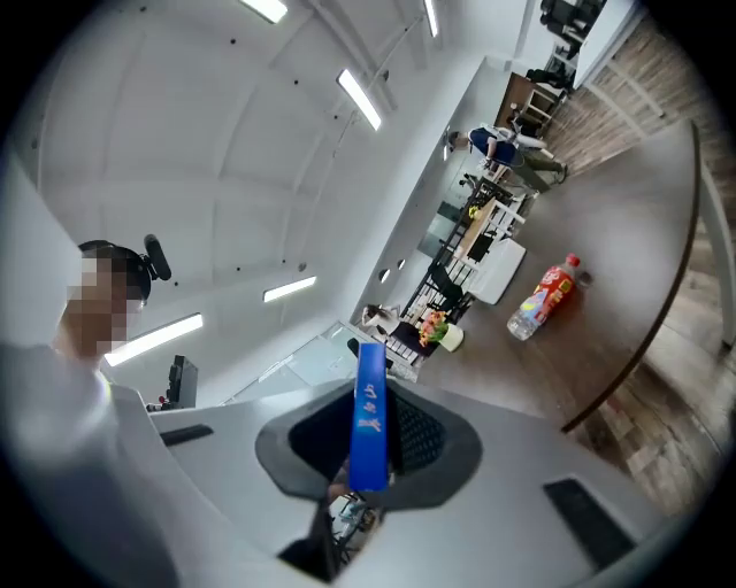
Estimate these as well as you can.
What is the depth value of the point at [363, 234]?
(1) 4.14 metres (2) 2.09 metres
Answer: 1
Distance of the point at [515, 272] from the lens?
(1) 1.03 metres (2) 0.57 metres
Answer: 2
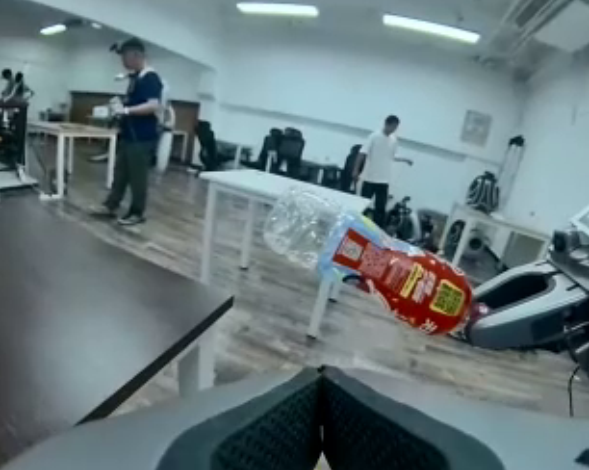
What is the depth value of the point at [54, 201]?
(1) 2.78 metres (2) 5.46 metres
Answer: 1
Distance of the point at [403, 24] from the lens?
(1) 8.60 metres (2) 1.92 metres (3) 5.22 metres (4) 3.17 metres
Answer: 4
